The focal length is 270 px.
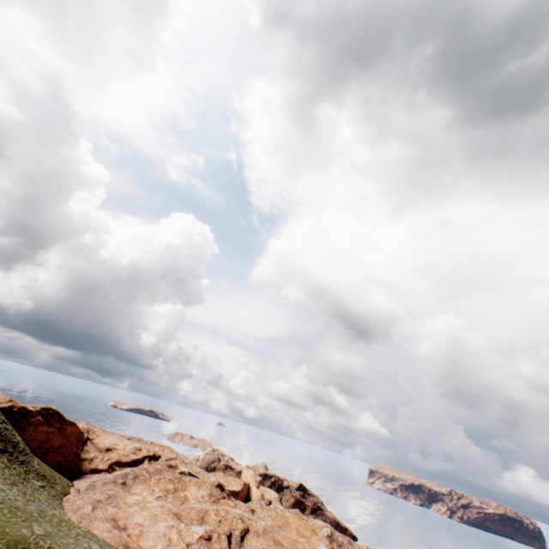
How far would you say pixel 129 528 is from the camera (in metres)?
31.7

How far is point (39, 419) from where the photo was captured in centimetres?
4625

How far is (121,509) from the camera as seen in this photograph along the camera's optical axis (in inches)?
1350

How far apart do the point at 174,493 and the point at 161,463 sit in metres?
13.6

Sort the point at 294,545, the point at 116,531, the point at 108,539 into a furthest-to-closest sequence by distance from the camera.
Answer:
1. the point at 294,545
2. the point at 116,531
3. the point at 108,539

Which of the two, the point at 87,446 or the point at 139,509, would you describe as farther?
the point at 87,446

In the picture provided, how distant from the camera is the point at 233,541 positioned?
36.3 meters

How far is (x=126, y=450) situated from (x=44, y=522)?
1915 inches

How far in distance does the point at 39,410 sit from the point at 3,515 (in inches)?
1290

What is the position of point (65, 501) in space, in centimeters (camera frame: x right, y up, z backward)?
(-2449, -2660, -3219)

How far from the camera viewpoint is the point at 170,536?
3259 centimetres

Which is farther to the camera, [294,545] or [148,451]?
[148,451]

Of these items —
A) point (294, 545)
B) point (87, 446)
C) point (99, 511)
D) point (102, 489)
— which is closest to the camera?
point (99, 511)

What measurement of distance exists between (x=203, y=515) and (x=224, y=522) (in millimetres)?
3032

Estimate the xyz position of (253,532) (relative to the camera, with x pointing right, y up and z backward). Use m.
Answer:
(-2.96, -36.30, -38.66)

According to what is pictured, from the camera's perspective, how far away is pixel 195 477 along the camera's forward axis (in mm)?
60781

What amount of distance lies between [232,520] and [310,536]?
15551mm

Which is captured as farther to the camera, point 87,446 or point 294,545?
point 87,446

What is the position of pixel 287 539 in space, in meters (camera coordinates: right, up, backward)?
(2.06, -41.20, -42.59)

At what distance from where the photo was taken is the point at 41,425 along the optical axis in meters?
46.2

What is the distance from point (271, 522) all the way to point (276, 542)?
5006 millimetres

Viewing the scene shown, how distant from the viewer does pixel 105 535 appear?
2731 centimetres

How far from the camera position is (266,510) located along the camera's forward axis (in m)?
55.4
